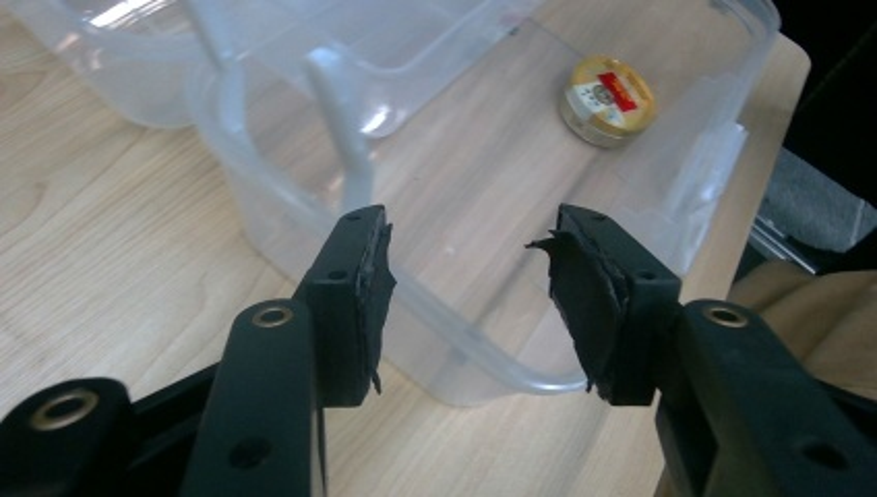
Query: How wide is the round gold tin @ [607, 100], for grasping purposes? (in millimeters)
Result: 67 mm
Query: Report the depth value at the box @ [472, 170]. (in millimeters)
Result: 299 mm
